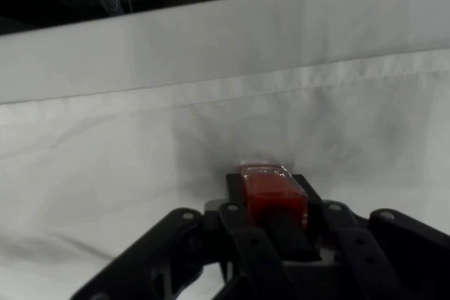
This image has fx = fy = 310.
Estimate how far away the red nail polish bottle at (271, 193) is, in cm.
13.6
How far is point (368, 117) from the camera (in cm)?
17.1
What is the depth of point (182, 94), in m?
0.165
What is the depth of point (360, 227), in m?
0.122
